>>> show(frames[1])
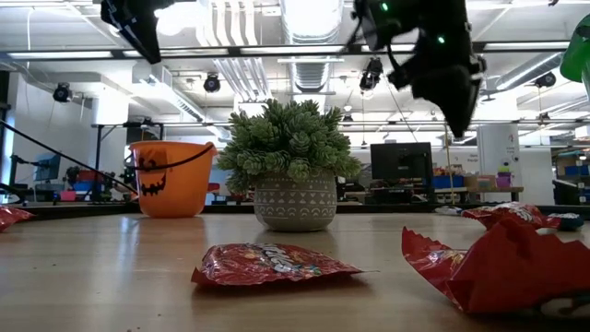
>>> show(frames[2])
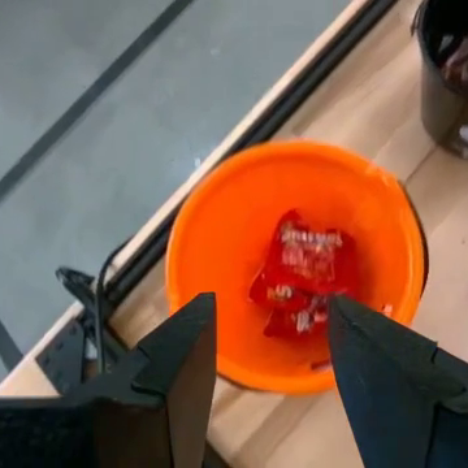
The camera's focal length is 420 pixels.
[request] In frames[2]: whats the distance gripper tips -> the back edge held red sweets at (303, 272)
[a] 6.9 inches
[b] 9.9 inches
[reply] b
